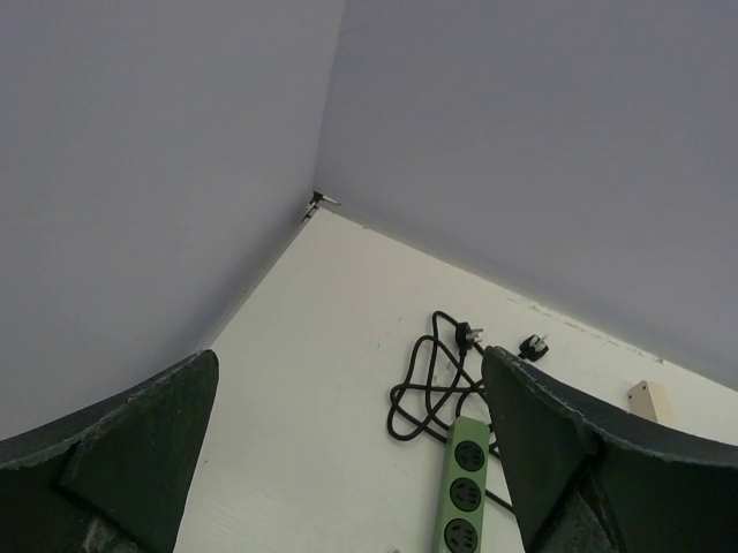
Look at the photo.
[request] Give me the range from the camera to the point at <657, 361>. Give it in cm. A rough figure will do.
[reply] The camera is 76 cm from the point at <657, 361>.
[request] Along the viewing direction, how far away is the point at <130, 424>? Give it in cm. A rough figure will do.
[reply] Roughly 9 cm from the viewpoint.
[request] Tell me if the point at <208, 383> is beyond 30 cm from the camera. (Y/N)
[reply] N
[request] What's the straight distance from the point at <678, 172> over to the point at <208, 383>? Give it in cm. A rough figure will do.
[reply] Best guess: 67 cm.
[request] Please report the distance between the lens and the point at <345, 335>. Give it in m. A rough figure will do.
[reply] The camera is 0.66 m from the point at <345, 335>.
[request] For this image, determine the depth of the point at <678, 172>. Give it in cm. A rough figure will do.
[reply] I'd estimate 59 cm.
